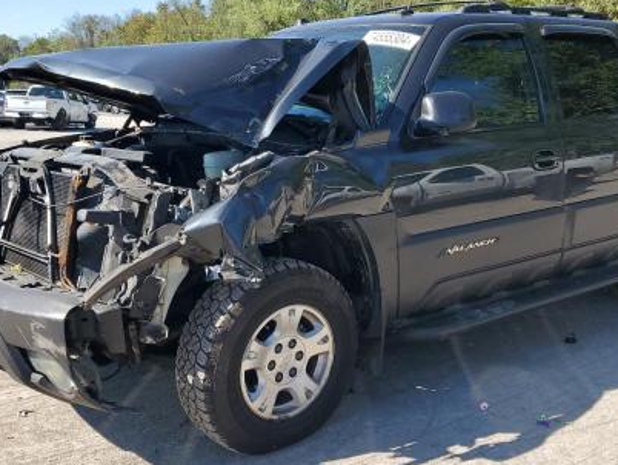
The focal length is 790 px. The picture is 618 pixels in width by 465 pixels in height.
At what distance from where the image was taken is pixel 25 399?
13.9 feet

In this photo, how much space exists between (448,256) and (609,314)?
6.70 ft

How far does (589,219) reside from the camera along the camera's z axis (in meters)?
4.63

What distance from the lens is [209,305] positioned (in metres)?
3.26

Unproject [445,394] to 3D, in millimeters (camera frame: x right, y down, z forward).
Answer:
(707, 844, 4070)

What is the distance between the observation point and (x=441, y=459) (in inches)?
134

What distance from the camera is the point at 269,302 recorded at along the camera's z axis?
10.8ft

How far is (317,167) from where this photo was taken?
134 inches

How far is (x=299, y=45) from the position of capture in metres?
3.78

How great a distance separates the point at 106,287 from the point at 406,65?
6.09ft

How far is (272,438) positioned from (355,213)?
1.05 metres

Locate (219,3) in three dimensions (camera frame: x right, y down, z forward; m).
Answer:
(-6.58, -16.81, 59.35)

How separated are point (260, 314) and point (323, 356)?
0.45m

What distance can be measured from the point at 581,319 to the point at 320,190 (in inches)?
107

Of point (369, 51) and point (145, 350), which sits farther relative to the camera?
point (369, 51)

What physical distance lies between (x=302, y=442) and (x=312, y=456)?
0.39 ft

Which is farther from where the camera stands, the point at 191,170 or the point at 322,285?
the point at 191,170

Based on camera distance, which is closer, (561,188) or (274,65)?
(274,65)

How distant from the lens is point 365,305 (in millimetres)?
3795

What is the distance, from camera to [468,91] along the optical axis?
412cm

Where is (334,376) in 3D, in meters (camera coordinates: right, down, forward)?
(0.12, 0.65, 3.58)
